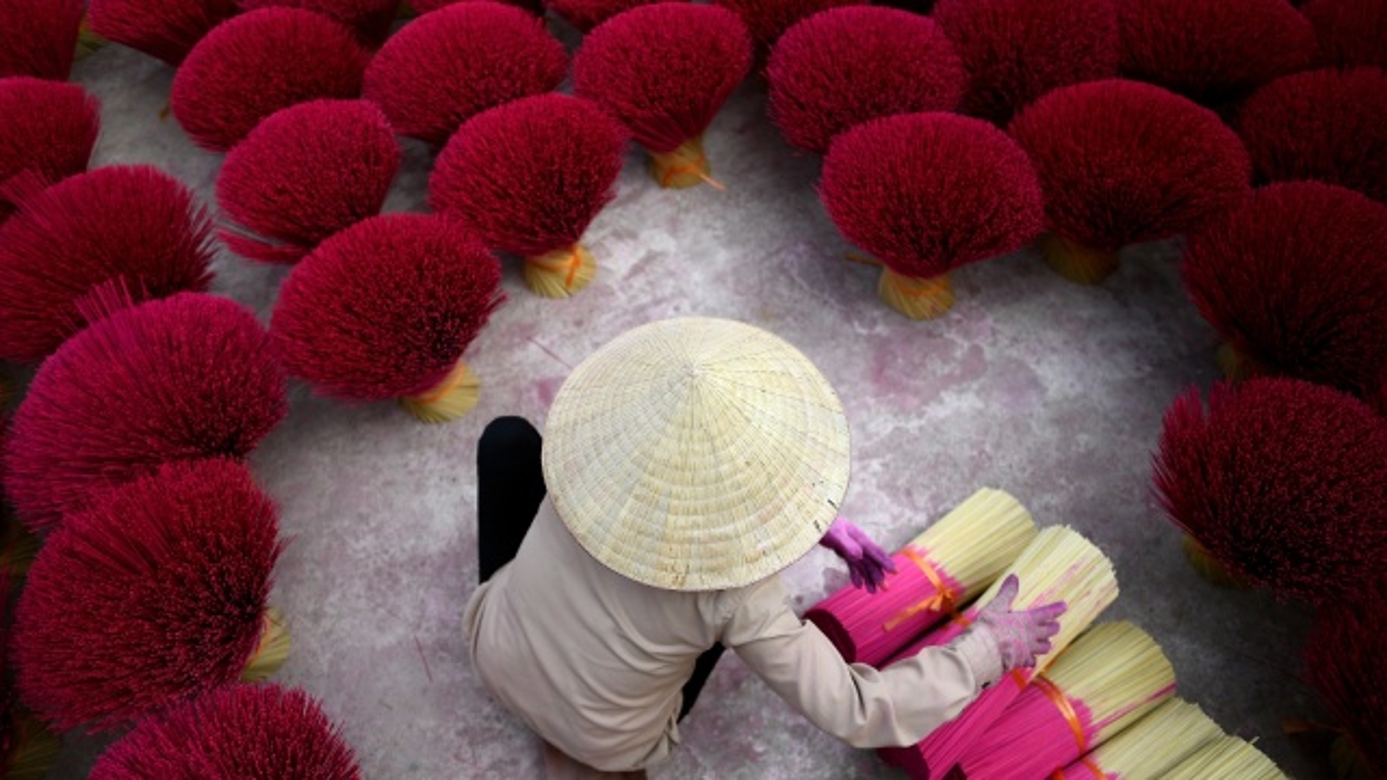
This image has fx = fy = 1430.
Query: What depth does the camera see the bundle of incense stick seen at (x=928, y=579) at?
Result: approximately 227.6 cm
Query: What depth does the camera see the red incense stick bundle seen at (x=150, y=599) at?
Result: approximately 212.1 cm
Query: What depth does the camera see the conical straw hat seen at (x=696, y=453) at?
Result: approximately 176.6 cm
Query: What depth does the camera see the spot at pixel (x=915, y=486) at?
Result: approximately 256.8 cm
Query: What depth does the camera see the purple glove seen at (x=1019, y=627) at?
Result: approximately 199.3 cm
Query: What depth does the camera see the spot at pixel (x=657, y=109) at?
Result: approximately 280.1 cm
